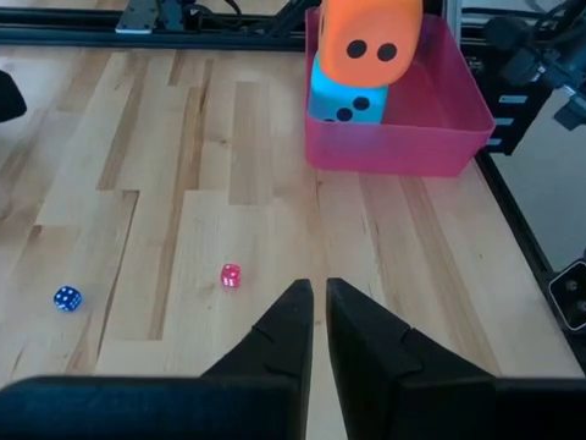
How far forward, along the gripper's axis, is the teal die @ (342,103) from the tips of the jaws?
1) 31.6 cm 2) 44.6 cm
1)
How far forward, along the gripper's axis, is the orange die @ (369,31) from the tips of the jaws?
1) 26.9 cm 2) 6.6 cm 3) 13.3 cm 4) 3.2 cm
1)
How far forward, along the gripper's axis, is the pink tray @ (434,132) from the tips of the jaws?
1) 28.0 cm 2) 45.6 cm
1)
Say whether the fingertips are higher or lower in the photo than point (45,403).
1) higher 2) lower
1)
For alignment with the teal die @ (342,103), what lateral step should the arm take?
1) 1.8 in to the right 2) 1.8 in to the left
1)
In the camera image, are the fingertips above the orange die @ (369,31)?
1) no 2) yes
1)
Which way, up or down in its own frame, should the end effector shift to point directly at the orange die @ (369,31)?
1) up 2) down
1)
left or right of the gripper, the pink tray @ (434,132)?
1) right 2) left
1)
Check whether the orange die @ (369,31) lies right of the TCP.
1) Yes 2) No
1)
